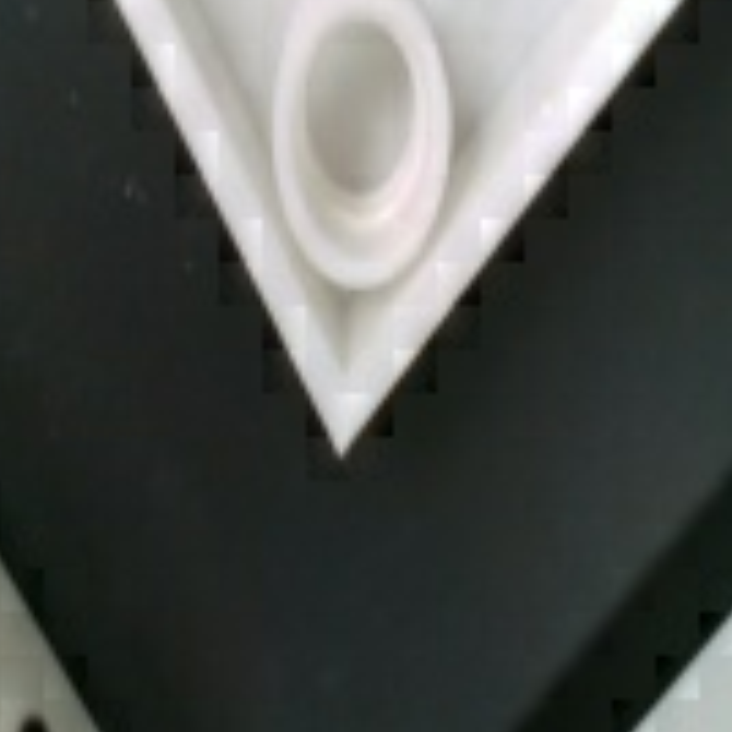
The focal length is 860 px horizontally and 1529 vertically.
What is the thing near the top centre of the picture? It is a white, hollow, ring-shaped piece set into the corner of a white part with raised edges.
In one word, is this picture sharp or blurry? Blurry
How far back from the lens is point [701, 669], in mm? Somewhere near 200 mm.
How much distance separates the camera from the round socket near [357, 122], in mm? I'd say 176 mm.
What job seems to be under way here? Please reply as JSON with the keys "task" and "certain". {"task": "possibly handling or assembling a part, but no action is clearly visible", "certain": false}
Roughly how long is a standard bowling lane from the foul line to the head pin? It is about 18 metres, or 60 feet, long.
